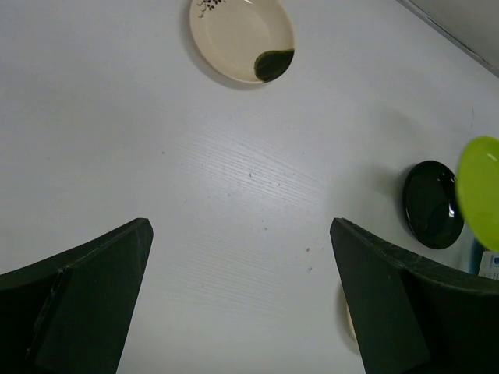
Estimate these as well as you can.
Along where the gripper points, the separation between its tips and the cream plate at (x=243, y=39) is 340 mm.
Depth-wise, along the approach, the lime green plate at (x=483, y=187) lies in front of the fingers by 160 mm.
Seen from the wrist camera, the lime green plate at (x=483, y=187) is offset from the fingertips by 298 mm right.
